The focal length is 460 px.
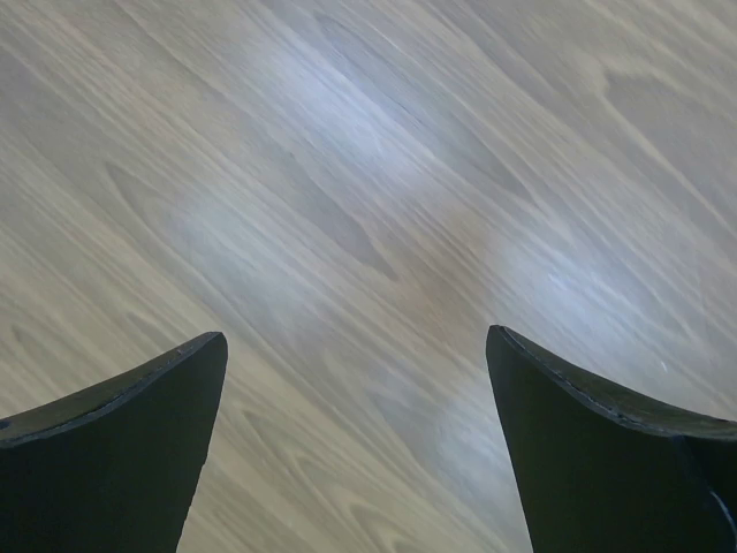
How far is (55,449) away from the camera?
0.228 ft

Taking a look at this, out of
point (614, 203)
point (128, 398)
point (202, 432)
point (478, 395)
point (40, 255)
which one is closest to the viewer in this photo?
point (128, 398)

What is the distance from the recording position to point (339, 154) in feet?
0.838

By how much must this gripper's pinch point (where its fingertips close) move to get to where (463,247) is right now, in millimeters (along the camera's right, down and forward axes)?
(56, -37, 103)

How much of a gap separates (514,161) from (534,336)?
0.316ft

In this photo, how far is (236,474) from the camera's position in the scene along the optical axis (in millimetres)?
297

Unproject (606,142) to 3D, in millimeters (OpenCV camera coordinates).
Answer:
(121, -71, 232)

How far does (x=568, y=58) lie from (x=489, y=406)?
19.1 centimetres

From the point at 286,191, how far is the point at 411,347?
0.116 metres

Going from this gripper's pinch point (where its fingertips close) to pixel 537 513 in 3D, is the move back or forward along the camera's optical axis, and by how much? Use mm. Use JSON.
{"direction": "back", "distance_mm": 42}

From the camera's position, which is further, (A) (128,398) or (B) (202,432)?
(B) (202,432)

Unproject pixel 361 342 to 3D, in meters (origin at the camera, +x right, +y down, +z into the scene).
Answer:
(-0.006, 0.037, 0.270)

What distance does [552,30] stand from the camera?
0.229 m

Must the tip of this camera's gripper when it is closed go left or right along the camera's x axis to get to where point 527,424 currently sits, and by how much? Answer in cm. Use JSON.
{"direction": "right", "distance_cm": 4.4}

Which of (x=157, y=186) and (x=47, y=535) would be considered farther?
(x=157, y=186)

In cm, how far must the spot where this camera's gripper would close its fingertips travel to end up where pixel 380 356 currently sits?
12.3

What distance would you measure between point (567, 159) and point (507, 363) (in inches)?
6.02

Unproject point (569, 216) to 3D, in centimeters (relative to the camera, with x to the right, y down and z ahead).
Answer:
(10.5, -3.4, 24.1)

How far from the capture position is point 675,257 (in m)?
0.235

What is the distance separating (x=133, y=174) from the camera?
27.8cm

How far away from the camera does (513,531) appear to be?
0.271m

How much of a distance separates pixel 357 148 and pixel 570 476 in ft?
0.671

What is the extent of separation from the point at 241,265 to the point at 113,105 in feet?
0.409

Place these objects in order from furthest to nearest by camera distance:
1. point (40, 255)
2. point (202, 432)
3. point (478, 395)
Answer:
1. point (40, 255)
2. point (478, 395)
3. point (202, 432)

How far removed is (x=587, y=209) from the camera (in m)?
0.238

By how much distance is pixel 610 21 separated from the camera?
22.4cm
